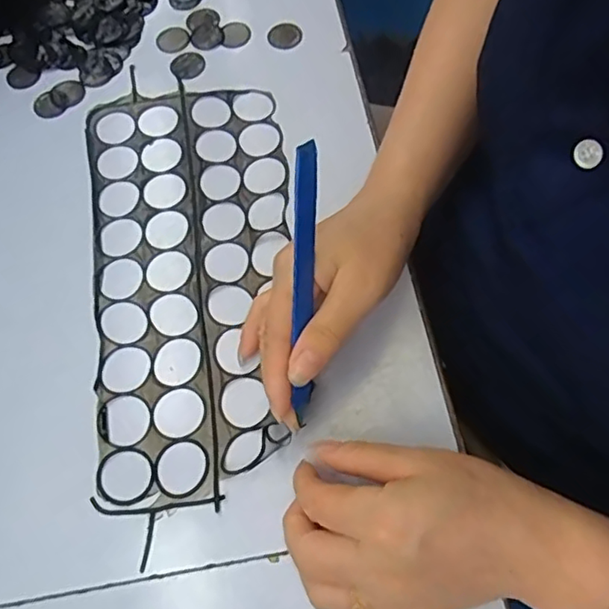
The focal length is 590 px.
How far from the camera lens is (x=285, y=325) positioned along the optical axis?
12.09 inches

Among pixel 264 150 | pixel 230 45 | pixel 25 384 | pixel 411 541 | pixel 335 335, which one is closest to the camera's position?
pixel 411 541

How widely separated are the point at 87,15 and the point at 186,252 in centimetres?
25.2

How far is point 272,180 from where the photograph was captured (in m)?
0.425

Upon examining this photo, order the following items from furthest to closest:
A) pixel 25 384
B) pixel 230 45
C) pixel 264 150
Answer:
pixel 230 45 > pixel 264 150 > pixel 25 384

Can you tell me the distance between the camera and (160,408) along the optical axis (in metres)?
0.364

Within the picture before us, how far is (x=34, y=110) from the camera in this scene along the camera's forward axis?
0.466 meters

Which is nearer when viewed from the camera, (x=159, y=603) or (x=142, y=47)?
(x=159, y=603)

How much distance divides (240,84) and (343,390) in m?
0.258

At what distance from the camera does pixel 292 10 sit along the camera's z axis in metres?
0.489

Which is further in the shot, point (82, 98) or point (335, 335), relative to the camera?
point (82, 98)

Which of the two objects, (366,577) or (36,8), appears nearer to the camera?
(366,577)

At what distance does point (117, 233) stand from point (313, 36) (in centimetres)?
22.6

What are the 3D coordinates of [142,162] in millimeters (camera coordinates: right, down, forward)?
(-121, -106, 442)

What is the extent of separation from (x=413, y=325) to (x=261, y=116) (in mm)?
203

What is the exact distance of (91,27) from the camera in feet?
1.624

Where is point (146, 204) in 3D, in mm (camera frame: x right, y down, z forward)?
(-114, -72, 426)

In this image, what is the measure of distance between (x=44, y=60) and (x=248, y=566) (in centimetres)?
41.9

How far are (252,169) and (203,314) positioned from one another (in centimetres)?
11.7

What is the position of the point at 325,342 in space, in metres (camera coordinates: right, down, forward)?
(0.011, 0.019, 0.304)

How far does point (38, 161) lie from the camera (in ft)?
1.467

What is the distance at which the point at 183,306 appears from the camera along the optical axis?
39.1cm

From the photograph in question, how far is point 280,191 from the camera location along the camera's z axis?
42.3 cm
